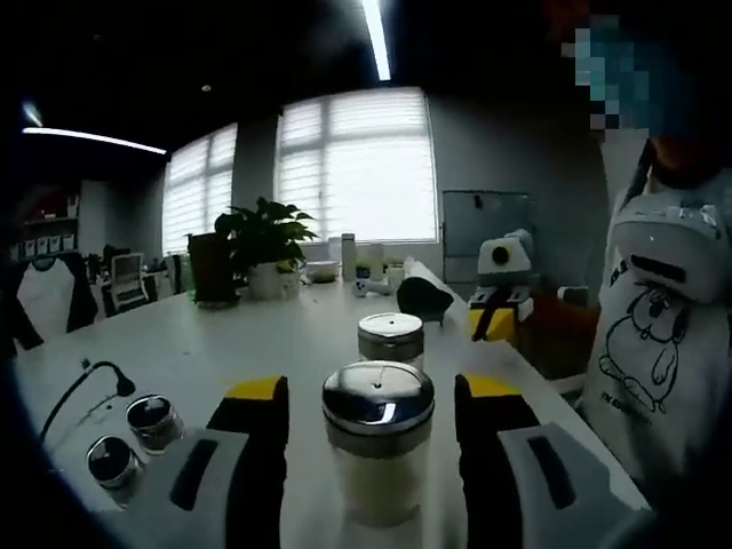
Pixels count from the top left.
need distance the point at <340, 278> to the point at <374, 128>
Use m. Number only.
=> 1.87
Measure how much further back the potted plant at <257, 246> is relative to the white table at <286, 343>. Use m. Number only.
=> 0.34
Out of the point at <340, 278> and the point at <495, 368>, which is closer in?
=> point at <495, 368>
What is the true 3D distance from the white table at <286, 343> to the potted plant at <257, 246> in m? Number only.
=> 0.47
